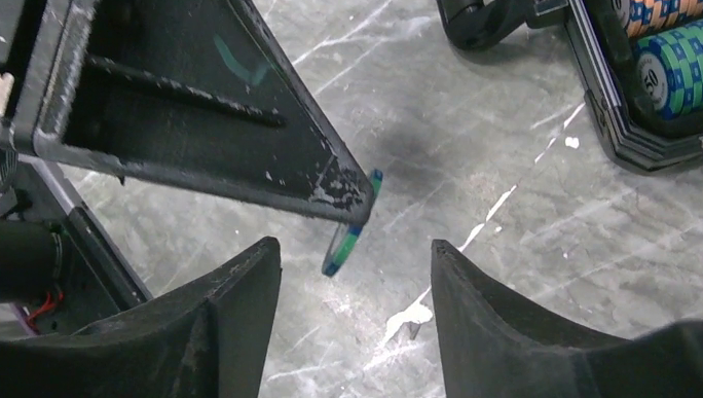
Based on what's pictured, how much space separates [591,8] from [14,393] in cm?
23.7

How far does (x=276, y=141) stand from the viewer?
0.406ft

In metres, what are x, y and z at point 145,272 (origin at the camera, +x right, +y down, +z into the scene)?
(-0.153, 0.054, 0.338)

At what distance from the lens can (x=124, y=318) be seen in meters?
0.08

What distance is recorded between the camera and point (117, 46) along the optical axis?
0.11 metres

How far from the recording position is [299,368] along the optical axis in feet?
0.91

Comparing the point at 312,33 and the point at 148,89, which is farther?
the point at 312,33

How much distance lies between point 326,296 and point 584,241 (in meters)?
0.15

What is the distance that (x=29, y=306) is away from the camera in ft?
1.17

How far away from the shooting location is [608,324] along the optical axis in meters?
0.21

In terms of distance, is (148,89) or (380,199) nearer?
(148,89)

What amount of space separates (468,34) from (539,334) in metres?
0.21

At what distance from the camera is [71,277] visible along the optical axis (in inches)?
13.99

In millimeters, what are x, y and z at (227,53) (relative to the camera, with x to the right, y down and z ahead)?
(-33, -39, 121)

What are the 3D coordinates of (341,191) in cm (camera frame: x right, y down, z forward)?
(-0.3, -0.2, 12.8)

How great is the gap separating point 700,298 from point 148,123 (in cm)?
24.1

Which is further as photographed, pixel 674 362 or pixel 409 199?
pixel 409 199

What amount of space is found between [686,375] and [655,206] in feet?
0.72

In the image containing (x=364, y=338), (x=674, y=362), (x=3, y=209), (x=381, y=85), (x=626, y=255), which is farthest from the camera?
(x=3, y=209)

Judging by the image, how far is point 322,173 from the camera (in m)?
0.13

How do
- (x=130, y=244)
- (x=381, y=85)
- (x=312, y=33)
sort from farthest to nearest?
(x=130, y=244), (x=312, y=33), (x=381, y=85)

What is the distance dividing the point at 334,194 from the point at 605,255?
16.5 centimetres

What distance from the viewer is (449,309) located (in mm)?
110
